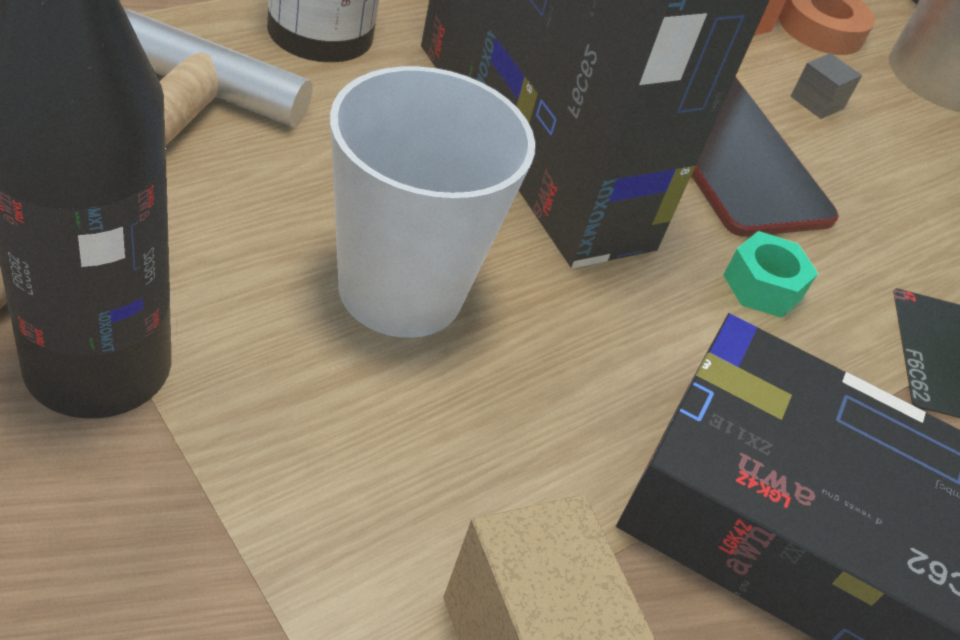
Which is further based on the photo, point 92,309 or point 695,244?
point 695,244

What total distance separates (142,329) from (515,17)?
0.257 m

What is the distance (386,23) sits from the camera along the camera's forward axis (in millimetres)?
656

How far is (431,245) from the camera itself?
1.407ft

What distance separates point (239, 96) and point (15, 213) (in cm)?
23.1

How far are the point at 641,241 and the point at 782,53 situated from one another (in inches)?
10.47

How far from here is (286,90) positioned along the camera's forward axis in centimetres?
55.1

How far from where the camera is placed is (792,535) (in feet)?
1.289

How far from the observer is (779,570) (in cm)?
40.4

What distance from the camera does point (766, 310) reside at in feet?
1.781

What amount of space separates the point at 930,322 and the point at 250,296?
0.360 m

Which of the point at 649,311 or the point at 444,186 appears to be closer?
the point at 444,186

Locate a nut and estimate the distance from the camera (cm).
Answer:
(767,286), 53.2 cm

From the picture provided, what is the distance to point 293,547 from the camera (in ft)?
1.317

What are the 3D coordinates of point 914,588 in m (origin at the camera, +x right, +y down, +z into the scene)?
(0.162, 0.100, 0.388)

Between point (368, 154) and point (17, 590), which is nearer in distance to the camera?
point (17, 590)

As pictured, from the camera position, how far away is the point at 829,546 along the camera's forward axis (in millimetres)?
393

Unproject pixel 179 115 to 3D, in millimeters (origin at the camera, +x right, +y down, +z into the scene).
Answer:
(-153, -104, 530)
